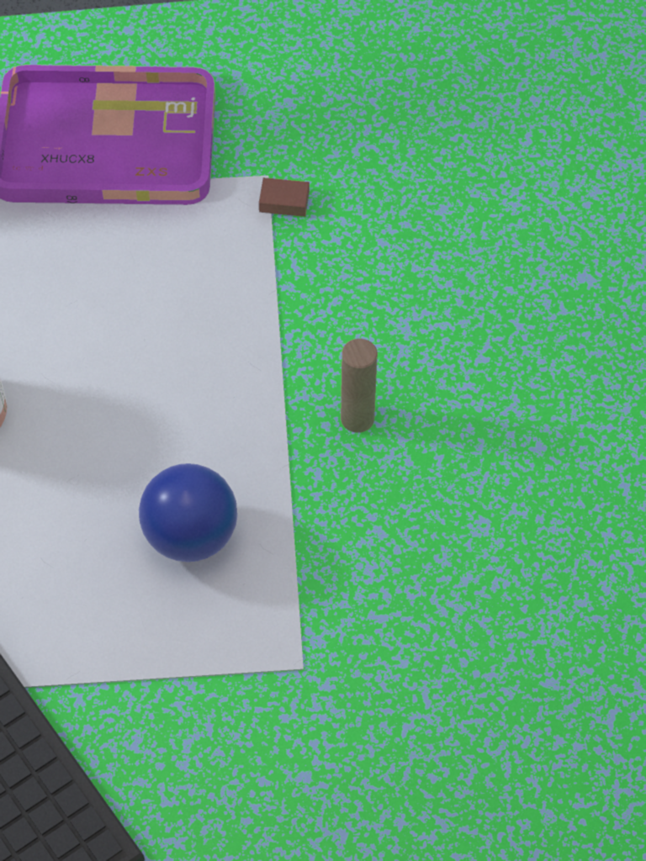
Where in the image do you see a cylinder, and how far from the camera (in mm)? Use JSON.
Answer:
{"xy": [358, 385], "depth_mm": 1312}

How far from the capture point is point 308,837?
1.21 m

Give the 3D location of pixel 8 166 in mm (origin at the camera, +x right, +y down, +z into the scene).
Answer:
(-244, -205, 1485)

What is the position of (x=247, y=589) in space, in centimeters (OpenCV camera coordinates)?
(-5.1, 10.8, 130.0)

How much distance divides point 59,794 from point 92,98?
1.919 feet

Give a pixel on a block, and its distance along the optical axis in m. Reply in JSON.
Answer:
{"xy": [283, 197], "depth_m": 1.457}

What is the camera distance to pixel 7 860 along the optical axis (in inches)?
46.75

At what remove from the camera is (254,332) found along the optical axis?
1.41 m

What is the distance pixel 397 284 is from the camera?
1.43 m

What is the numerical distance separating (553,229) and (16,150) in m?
0.42

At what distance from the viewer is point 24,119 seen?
150.9 centimetres

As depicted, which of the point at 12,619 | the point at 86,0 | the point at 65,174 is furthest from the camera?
the point at 86,0

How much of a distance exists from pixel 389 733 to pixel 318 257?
15.22 inches

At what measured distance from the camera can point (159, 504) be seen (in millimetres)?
1265

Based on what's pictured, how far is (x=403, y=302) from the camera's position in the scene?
1.43 metres

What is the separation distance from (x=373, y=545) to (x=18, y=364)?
29.5cm

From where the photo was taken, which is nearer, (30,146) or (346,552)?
(346,552)

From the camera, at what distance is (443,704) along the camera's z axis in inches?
49.57

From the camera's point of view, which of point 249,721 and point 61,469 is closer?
point 249,721
